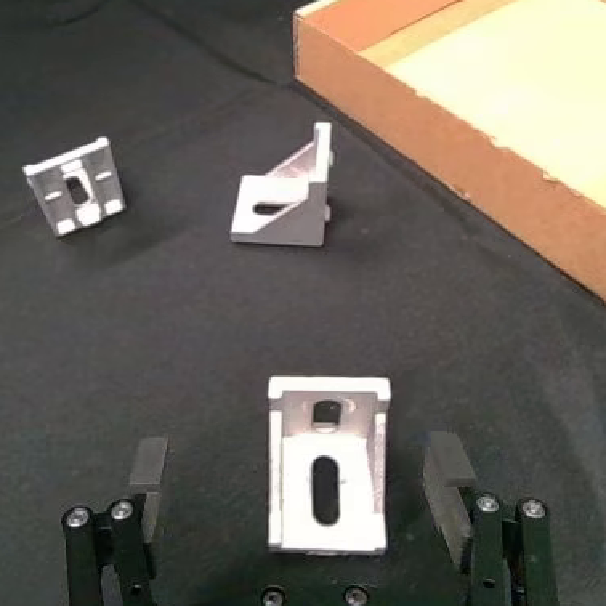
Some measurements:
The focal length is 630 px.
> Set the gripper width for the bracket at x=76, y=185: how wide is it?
34 mm
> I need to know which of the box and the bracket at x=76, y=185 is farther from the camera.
The box
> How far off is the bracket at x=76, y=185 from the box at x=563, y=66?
267 mm
